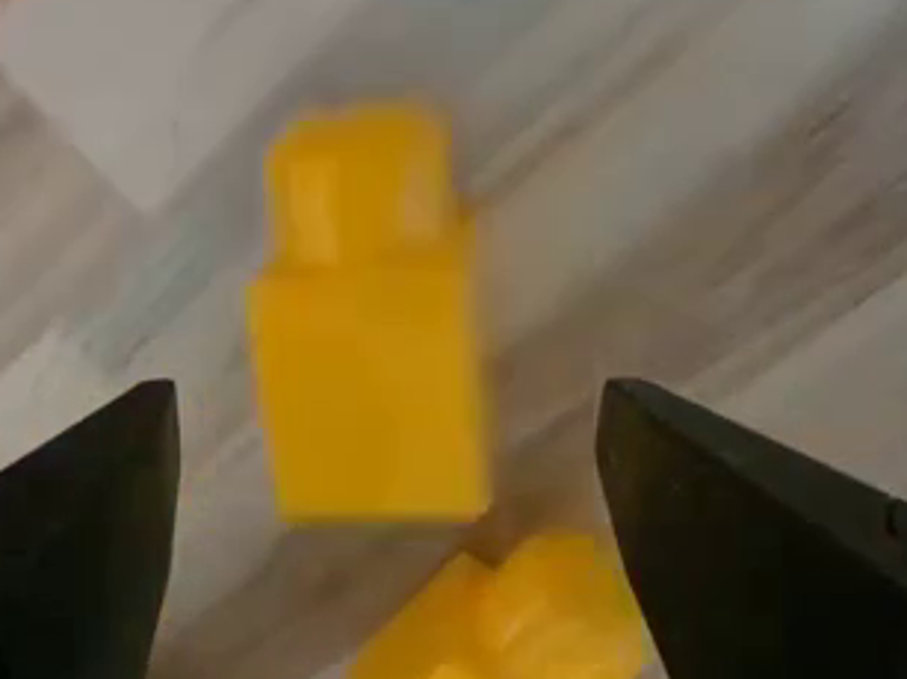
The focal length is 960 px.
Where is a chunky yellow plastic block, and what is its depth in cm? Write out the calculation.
Location: (364, 352)
Edges: (344, 112), (379, 518)
Size in pixels = √((379 - 344)² + (518 - 112)²) = 408 px
True size ≈ 6.1 cm
Distance from the camera = focal length × true size / size in pixels = 960 × 6.1 / 408 = 14.4 cm
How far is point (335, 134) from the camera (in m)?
0.14
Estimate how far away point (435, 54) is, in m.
0.15
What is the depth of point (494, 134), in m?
0.15
